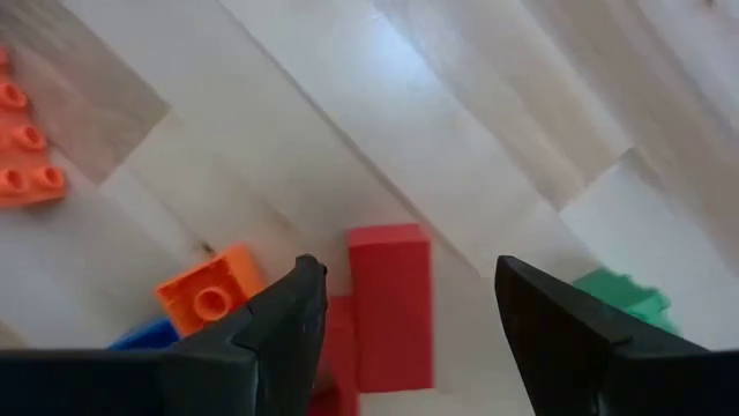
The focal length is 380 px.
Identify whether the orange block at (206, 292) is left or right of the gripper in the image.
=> left
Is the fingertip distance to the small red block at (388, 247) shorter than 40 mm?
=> Yes.
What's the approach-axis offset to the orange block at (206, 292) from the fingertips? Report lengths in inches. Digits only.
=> 0.9
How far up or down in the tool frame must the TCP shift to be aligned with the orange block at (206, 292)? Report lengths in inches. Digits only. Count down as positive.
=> 0.9
